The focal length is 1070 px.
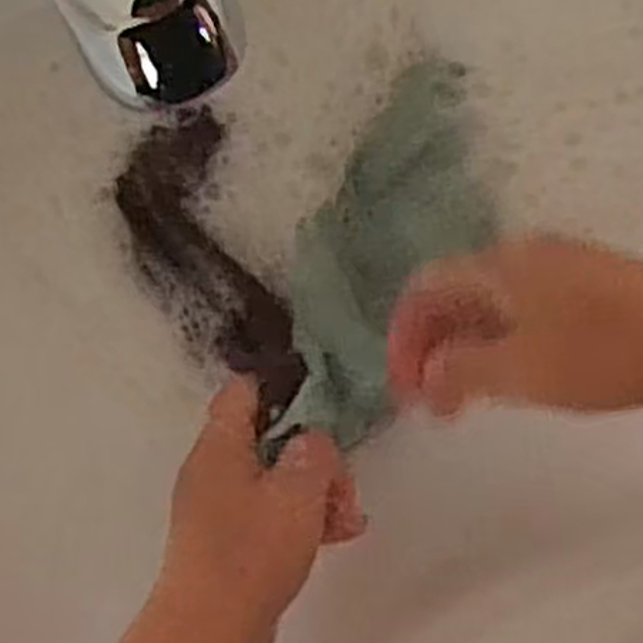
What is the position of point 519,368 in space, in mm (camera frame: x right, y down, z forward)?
(65, 16, 352)

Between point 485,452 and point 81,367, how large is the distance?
18.4 cm

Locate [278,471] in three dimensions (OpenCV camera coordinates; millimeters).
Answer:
(-15, 54, 384)

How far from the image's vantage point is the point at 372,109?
474 millimetres

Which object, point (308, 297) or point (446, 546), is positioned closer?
point (446, 546)

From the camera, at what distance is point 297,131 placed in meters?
0.475

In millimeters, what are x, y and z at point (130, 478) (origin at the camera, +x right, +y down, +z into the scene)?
(-86, 71, 483)

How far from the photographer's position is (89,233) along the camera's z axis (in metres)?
0.486

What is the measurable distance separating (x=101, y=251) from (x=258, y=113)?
0.094 metres

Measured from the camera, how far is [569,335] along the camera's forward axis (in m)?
0.330

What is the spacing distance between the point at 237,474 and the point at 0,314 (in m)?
0.150

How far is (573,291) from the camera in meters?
0.324

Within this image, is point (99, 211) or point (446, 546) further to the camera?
point (99, 211)

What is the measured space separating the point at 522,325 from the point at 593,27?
0.597 feet

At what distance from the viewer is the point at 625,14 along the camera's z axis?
462 mm

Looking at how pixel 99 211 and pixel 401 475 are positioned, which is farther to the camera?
pixel 99 211

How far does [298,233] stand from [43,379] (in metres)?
0.130

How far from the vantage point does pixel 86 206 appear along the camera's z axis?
48.5cm

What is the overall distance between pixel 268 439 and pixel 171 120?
15.8 cm

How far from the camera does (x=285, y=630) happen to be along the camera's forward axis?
426 mm

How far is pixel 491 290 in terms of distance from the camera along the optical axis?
354 millimetres
